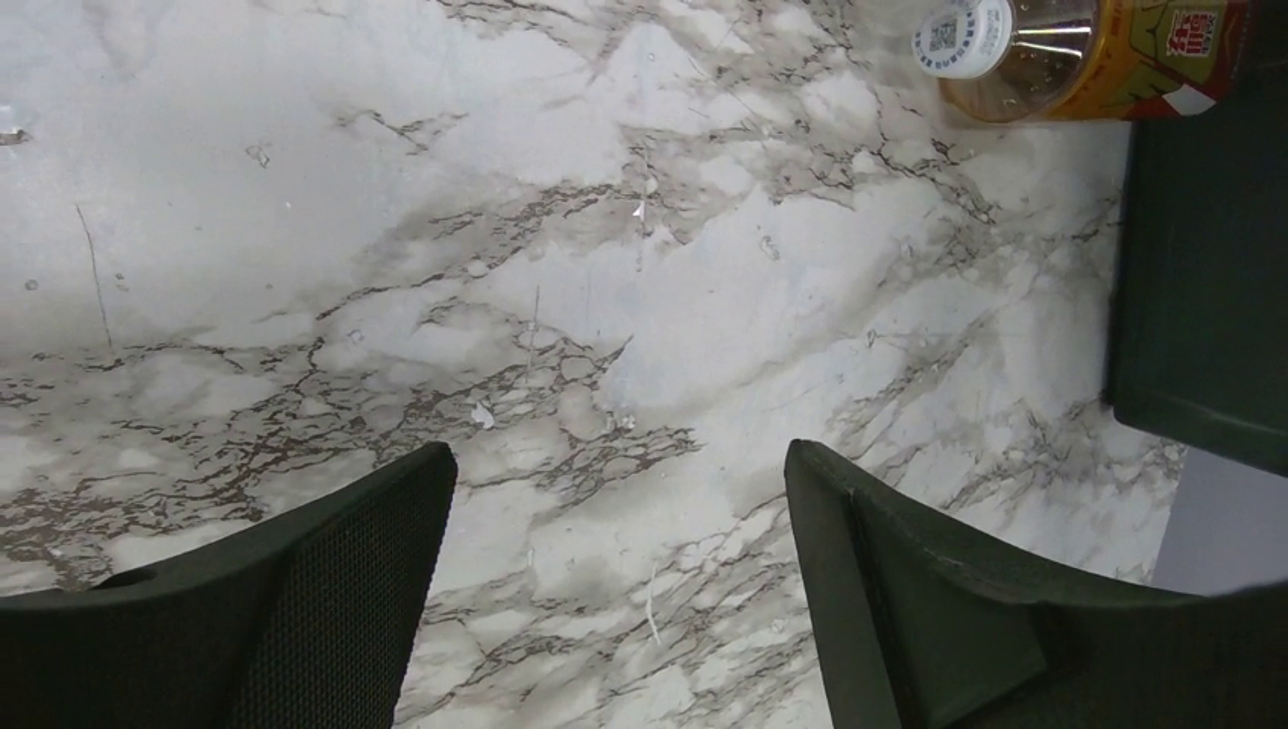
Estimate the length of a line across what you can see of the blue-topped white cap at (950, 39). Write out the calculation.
Actual span ≈ 3.3 cm
Edge pixels: (912, 39), (1009, 39)
Apparent span = 1009 - 912 = 97 px
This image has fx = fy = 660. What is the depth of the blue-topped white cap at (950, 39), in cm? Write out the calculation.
Depth = focal length · actual span / apparent span = 660 · 3.3 / 97 = 22.5 cm
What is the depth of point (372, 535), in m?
0.104
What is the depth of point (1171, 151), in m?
0.378
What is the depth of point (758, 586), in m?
0.306
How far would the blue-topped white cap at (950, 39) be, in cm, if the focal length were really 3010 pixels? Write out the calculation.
Depth = focal length · actual span / apparent span = 3010 · 3.3 / 97 = 102.4 cm
